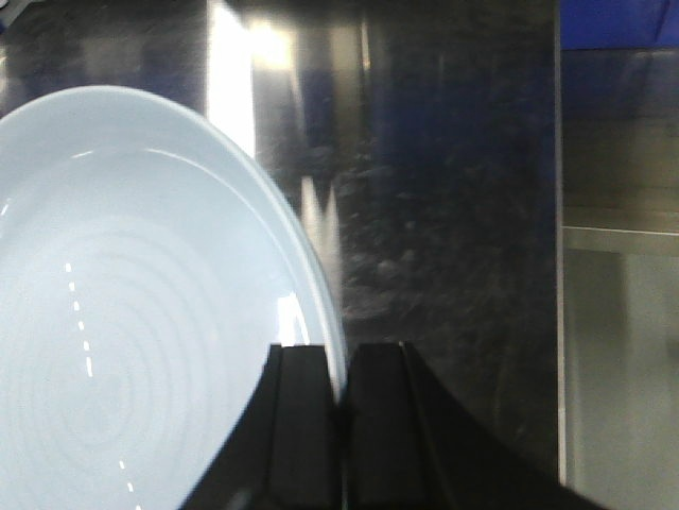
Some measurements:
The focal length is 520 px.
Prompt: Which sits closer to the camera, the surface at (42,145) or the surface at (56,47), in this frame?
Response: surface at (42,145)

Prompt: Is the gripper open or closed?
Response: The gripper appears to be closed on the rim of the pale dish.

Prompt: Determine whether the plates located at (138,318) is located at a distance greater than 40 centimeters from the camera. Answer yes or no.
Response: no

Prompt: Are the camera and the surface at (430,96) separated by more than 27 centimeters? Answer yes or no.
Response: yes

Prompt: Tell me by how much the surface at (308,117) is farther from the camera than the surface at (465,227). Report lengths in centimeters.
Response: 5.4

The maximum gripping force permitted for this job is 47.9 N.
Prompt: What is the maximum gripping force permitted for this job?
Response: 47.9 N

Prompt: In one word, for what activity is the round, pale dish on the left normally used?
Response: Eating

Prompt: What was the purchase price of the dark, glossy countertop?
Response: The purchase price of the countertop cannot be determined from the photo.

